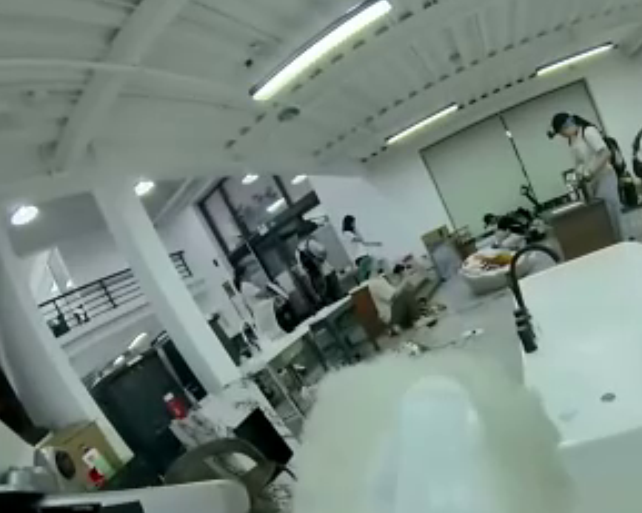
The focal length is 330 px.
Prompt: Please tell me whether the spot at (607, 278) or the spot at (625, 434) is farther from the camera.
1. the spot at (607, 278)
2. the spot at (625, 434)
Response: 1

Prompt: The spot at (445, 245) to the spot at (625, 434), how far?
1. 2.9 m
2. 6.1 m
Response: 2

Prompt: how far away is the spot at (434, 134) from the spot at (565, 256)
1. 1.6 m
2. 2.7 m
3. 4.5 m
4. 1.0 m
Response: 3

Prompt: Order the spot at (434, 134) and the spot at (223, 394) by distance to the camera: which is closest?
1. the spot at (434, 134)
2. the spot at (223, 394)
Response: 2

